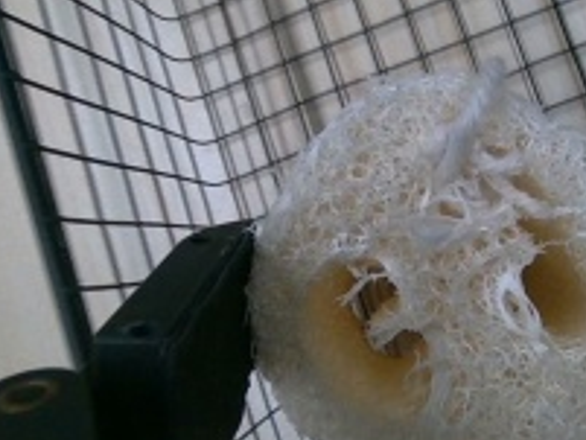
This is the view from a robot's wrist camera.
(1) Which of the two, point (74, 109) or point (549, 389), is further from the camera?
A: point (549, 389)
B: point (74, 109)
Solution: B
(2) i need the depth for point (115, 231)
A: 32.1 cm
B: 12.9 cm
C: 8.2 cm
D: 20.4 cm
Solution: D
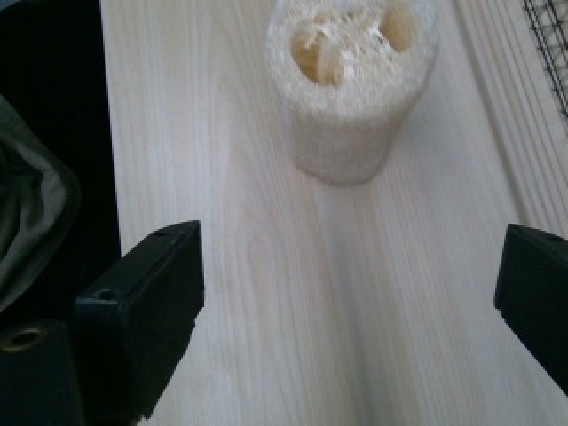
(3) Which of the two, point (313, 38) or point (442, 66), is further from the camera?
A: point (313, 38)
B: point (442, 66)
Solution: B
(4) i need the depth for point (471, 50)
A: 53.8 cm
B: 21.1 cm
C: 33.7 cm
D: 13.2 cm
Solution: B
